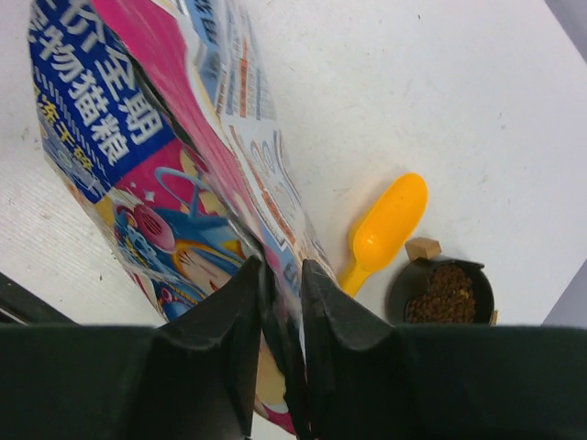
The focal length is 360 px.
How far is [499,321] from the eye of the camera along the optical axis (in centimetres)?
51.9

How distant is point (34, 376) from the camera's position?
0.030m

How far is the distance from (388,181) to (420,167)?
0.164ft

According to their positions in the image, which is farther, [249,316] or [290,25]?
[290,25]

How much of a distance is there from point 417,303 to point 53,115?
407 millimetres

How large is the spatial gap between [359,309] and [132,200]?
0.140m

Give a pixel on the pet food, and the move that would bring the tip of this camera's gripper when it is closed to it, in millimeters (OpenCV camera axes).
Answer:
(447, 293), offset (197, 75, 300)

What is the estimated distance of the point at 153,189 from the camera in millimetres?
171

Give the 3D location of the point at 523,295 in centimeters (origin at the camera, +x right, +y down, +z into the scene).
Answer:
(34.2, 11.4, 52.8)

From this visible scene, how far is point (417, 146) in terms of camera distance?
0.462 metres

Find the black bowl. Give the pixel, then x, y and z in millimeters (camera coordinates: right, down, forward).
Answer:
[399, 295], at (129, 92, 430)

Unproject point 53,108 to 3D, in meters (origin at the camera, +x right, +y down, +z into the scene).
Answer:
(-0.118, -0.055, 0.178)

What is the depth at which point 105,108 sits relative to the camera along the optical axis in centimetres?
16.2

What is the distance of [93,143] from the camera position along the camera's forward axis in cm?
17.4

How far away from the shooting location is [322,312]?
87 mm

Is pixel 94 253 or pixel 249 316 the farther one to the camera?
pixel 94 253

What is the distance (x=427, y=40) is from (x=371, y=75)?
9.5 centimetres

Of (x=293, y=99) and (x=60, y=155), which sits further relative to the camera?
(x=293, y=99)

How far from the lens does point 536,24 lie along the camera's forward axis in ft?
1.639
